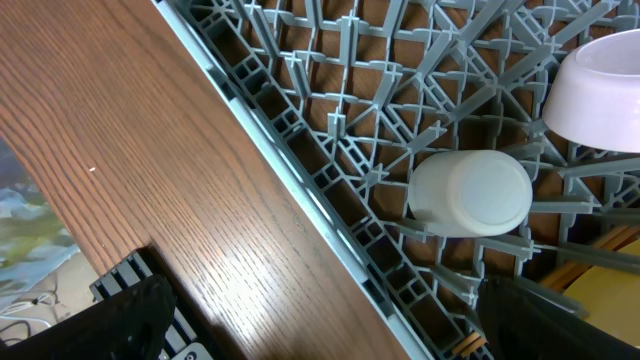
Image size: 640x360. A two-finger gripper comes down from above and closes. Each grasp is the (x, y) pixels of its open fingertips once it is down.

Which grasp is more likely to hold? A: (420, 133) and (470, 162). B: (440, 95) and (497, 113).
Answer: B

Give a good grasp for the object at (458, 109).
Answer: [[439, 98], [489, 125]]

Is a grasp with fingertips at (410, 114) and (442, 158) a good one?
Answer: No

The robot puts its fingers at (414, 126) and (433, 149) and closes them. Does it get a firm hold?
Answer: Yes

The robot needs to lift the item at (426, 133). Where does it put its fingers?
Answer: [[419, 123], [434, 148]]

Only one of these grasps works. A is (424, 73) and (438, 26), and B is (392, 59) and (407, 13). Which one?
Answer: A

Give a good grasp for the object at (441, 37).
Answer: [[420, 50], [454, 55]]

